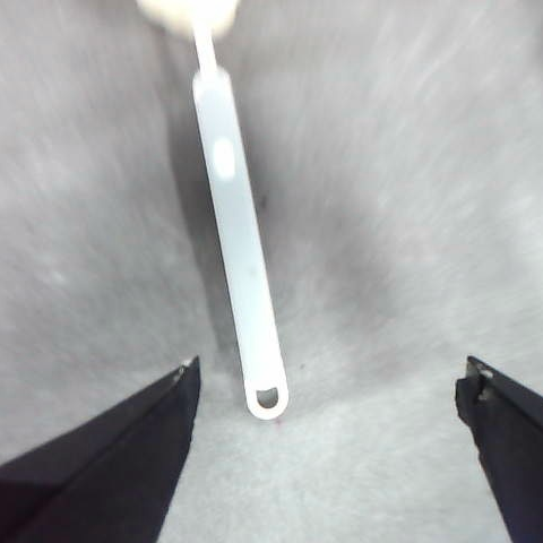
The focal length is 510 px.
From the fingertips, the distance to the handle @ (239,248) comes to 5 in.
